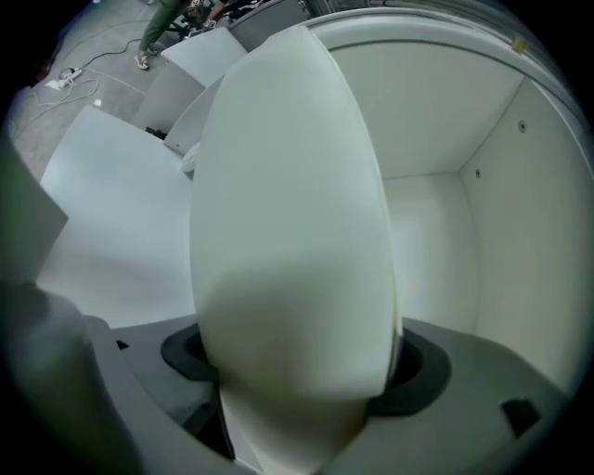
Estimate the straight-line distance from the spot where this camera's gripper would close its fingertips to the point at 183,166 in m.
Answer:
0.668

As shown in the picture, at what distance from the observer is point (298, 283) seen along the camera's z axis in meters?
0.050

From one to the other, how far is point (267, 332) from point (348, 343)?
0.107ft

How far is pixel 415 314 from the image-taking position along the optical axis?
189 mm

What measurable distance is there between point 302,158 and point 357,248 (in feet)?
0.137

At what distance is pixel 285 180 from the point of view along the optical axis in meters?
0.054

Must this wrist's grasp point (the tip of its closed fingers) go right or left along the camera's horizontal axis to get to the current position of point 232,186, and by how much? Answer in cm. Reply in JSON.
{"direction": "left", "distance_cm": 2.2}

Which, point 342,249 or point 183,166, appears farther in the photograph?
point 183,166

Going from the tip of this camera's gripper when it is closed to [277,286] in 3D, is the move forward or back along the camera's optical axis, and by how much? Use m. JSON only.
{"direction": "back", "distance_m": 0.055}

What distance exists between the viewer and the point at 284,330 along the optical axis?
0.049 m

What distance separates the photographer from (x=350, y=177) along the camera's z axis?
50 millimetres

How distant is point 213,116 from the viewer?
0.066m

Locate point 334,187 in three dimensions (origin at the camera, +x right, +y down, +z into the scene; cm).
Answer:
(1.4, -1.8, 5.0)

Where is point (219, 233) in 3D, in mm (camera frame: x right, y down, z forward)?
(-34, -1, 56)

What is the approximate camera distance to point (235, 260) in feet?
0.178

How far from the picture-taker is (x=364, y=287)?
0.047 m

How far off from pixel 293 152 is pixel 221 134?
1.86 inches

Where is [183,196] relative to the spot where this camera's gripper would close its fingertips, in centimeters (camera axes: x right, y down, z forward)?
(-46.2, -21.9, 36.1)

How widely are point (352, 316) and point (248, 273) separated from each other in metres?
0.044

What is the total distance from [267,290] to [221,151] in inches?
2.81

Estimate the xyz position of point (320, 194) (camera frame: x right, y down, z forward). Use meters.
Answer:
(0.008, -0.016, 0.051)

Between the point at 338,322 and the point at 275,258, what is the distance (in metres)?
0.034

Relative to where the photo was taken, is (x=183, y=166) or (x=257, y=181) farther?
(x=183, y=166)

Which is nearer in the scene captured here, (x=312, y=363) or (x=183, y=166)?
(x=312, y=363)

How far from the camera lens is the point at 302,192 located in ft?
0.171
